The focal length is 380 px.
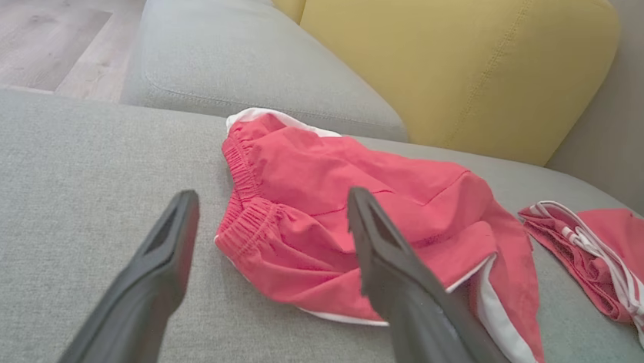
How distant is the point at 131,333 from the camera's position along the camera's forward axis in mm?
62

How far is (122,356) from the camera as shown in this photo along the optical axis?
0.058 meters

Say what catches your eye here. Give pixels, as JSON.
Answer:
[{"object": "garment", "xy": [340, 229]}]

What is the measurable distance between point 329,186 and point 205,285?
12.4 cm

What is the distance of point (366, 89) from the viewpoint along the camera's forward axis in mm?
880

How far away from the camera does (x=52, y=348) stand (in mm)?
174

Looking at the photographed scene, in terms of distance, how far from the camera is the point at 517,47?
2.312ft

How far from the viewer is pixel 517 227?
35.3 cm

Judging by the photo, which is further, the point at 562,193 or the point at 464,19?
the point at 464,19

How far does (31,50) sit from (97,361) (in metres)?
1.723

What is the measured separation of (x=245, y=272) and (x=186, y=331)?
47mm

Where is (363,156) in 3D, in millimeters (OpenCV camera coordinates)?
(36, -22, 346)

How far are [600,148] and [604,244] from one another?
0.541m

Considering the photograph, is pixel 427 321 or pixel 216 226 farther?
pixel 216 226

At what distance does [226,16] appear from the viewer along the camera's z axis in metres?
0.990

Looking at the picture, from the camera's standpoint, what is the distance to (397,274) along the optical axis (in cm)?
8.0

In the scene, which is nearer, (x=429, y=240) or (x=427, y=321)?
(x=427, y=321)

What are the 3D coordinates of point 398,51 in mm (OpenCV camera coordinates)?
(184, -319, 939)
